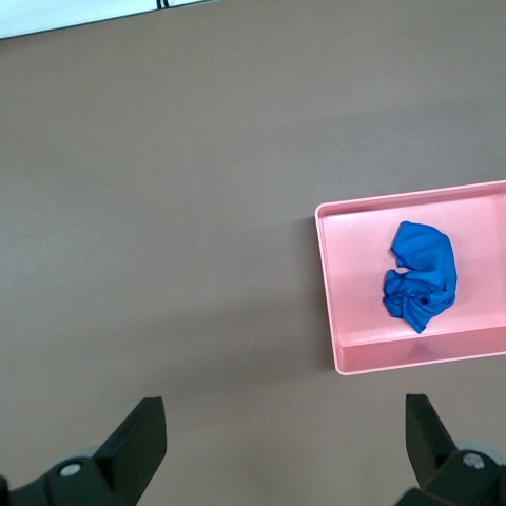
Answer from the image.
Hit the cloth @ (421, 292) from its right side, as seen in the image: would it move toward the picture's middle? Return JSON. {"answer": "yes"}
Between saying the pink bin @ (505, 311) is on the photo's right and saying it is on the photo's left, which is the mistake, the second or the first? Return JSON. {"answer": "the second"}
